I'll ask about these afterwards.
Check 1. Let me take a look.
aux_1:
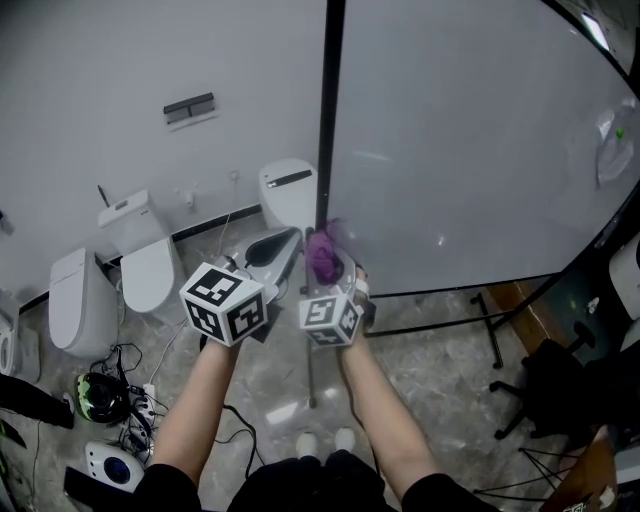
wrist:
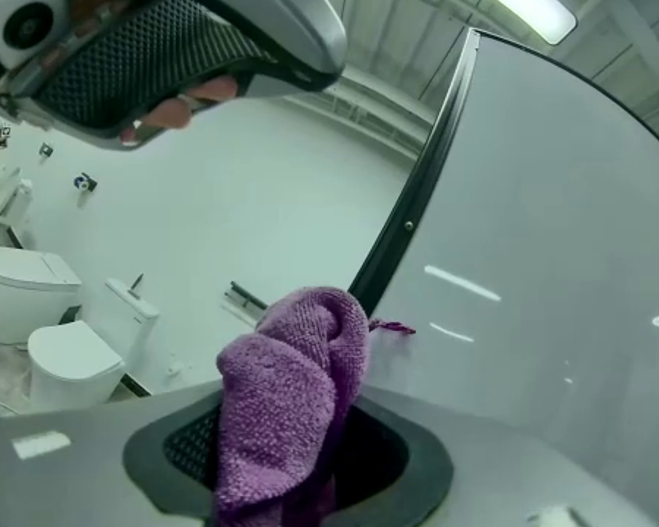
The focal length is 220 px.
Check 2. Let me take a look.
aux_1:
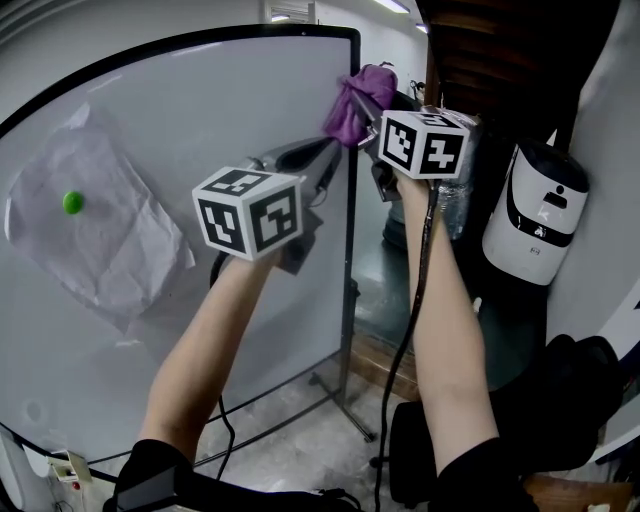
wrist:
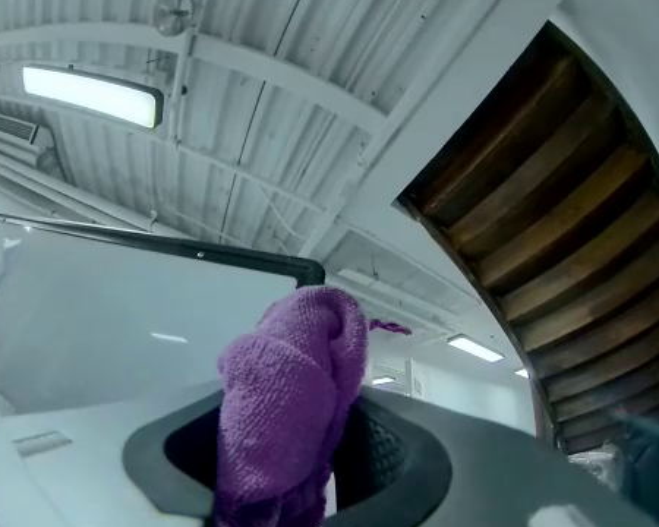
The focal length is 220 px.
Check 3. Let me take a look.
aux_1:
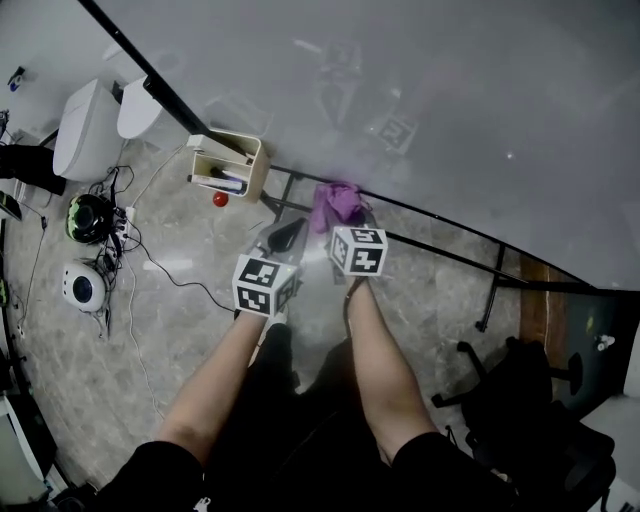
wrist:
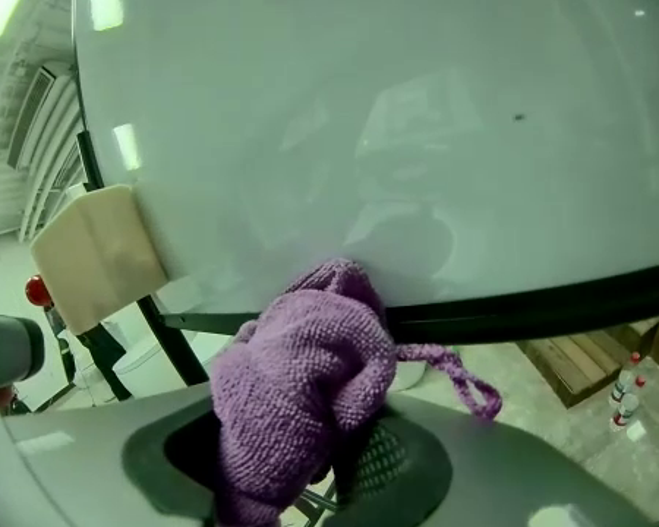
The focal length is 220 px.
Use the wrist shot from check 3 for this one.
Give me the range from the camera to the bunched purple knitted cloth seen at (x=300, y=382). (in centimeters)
6.4 centimeters.
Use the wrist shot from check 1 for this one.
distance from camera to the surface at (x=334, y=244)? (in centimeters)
153.8 centimeters.
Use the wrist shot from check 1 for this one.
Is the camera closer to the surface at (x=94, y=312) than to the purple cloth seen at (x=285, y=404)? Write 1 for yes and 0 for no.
0
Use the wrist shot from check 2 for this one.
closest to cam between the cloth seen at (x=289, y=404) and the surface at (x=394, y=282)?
The cloth seen at (x=289, y=404).
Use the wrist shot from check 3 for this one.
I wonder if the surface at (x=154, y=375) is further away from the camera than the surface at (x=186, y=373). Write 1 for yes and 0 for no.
1
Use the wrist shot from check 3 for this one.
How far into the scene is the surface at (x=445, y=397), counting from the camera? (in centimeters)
87.9 centimeters.
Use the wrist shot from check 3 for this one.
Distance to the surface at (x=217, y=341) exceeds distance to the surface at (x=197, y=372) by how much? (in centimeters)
84.3 centimeters.
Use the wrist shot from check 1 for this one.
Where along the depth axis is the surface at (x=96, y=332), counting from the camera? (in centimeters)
83.9 centimeters.
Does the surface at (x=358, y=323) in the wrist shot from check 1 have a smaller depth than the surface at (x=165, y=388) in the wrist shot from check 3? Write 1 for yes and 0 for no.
1
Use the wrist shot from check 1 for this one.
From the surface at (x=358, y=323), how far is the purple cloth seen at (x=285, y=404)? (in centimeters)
3.9 centimeters.
